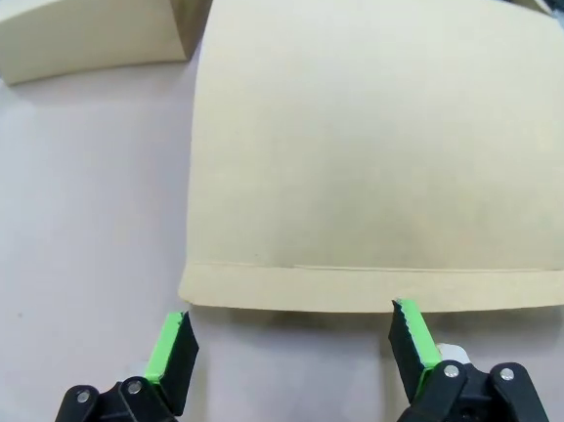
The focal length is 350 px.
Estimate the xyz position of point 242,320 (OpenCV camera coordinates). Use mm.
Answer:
(-20, 55, 171)

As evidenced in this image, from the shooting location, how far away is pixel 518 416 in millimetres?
63

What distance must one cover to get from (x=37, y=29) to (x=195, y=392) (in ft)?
1.016

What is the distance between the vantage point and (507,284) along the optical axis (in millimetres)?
138

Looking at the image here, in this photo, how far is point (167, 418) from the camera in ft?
0.249

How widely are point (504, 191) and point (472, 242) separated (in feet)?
0.101

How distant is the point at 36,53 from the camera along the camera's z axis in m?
0.251

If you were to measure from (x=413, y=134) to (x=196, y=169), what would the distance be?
10.6 cm

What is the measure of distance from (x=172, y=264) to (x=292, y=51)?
5.15 inches

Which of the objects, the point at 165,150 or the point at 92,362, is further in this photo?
the point at 165,150

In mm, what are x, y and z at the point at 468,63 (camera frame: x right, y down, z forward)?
(101, -81, 162)

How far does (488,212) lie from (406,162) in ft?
0.155

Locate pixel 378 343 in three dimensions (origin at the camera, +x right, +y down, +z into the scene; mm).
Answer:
(47, 65, 160)

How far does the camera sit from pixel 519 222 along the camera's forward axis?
146mm

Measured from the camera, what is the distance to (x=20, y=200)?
21.4cm

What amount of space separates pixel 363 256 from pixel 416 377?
67 mm

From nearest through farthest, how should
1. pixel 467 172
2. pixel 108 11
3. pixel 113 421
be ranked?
pixel 113 421 → pixel 467 172 → pixel 108 11

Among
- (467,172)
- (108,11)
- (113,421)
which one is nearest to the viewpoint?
(113,421)

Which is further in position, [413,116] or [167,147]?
[167,147]

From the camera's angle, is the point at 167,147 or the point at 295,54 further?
the point at 167,147

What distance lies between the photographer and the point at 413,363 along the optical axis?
0.329ft

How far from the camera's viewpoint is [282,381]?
155 millimetres

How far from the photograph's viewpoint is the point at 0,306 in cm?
17.6
